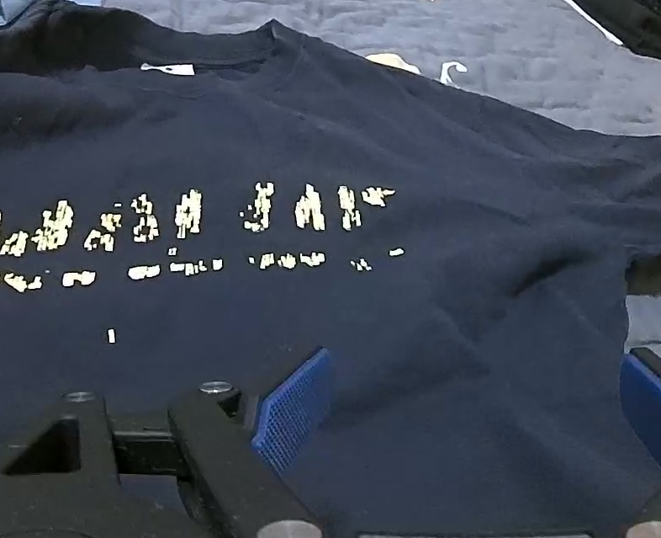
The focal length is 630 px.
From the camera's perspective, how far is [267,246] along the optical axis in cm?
32.5

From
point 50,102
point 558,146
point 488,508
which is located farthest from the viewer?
point 558,146

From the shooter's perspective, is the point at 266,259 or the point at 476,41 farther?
the point at 476,41

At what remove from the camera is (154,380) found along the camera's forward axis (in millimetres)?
253

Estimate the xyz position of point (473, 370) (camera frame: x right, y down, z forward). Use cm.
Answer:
(6.4, 4.7, 28.1)

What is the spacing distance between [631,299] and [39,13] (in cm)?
42.0

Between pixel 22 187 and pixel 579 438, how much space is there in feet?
1.00

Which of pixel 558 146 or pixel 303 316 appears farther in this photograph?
pixel 558 146

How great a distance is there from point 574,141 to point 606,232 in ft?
0.43

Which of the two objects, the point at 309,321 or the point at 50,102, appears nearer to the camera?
the point at 309,321

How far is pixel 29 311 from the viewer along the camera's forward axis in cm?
26.0

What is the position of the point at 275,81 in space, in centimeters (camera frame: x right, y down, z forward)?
(-4.4, -13.7, 45.3)

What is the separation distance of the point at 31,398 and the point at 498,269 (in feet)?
0.79

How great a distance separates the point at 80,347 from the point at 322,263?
131 mm

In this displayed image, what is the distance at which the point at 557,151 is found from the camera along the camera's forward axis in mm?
467

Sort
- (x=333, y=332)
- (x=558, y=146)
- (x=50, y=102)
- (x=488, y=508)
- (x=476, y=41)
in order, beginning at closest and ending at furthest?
(x=488, y=508)
(x=333, y=332)
(x=50, y=102)
(x=558, y=146)
(x=476, y=41)

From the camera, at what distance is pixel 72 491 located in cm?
7.5

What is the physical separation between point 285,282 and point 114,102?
0.564 feet

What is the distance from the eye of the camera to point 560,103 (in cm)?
57.6

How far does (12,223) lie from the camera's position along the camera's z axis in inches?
11.52

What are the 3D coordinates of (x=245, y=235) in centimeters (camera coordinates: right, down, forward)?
(-4.4, -1.7, 32.8)

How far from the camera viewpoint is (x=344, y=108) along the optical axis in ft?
1.48

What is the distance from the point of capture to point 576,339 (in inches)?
11.90
